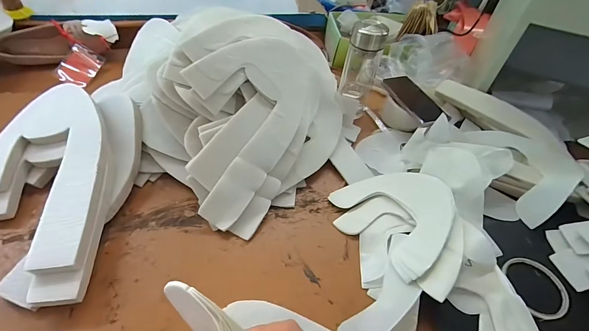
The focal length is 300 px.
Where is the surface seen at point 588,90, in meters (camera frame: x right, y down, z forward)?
(0.983, -0.252, 1.014)

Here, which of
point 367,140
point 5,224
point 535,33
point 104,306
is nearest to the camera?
point 104,306

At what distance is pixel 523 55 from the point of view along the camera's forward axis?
119.6cm

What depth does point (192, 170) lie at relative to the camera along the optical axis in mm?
460

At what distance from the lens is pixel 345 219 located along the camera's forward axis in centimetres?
50.2

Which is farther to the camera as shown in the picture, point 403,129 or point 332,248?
point 403,129

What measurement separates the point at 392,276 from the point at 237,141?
0.304 m

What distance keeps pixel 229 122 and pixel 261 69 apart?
0.365 ft

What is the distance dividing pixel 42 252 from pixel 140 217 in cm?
12.7

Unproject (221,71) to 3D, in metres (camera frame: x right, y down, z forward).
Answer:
(-0.117, -0.152, 0.488)

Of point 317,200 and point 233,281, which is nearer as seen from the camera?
point 233,281

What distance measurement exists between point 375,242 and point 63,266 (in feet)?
1.374

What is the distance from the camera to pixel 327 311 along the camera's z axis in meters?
0.407

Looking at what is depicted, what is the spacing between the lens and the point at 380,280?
0.427 meters

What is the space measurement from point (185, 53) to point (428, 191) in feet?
1.503

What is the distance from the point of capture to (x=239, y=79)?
1.659ft

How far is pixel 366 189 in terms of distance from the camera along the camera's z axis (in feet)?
1.766

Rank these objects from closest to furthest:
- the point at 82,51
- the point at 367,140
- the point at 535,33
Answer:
the point at 367,140
the point at 82,51
the point at 535,33

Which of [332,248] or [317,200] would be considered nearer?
[332,248]

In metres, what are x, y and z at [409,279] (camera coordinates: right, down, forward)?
(0.155, 0.153, 0.409)

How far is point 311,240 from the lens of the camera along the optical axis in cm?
47.7

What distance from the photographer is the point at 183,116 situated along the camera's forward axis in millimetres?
514

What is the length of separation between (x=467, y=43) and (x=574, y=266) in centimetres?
65.9
